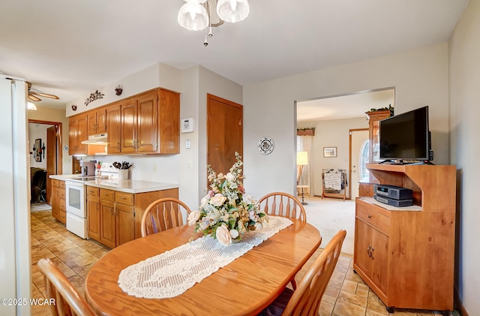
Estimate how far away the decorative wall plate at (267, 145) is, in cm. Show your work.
Opposite edges: (266, 137), (266, 155)
Actual size ≈ 26.9 cm
Size in the image = 155 − 137 = 18 px
Focal length ≈ 220 px
Distance = focal length × actual size ÷ size in the image = 220 × 26.9 ÷ 18 = 328.8 cm
